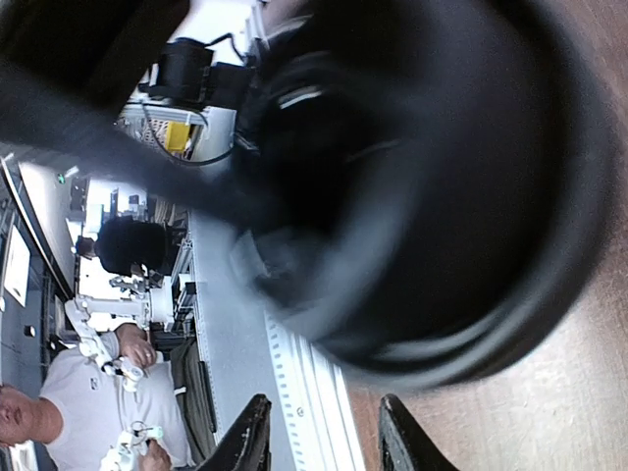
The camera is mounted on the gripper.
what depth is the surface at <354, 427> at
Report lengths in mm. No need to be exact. 233 mm
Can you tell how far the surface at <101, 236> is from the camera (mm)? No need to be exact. 2389 mm
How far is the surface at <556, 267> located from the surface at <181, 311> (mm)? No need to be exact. 891 mm
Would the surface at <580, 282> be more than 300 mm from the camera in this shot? nope
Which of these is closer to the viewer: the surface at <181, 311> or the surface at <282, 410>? the surface at <282, 410>
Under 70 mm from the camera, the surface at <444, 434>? nope
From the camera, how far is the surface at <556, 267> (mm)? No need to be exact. 119 mm
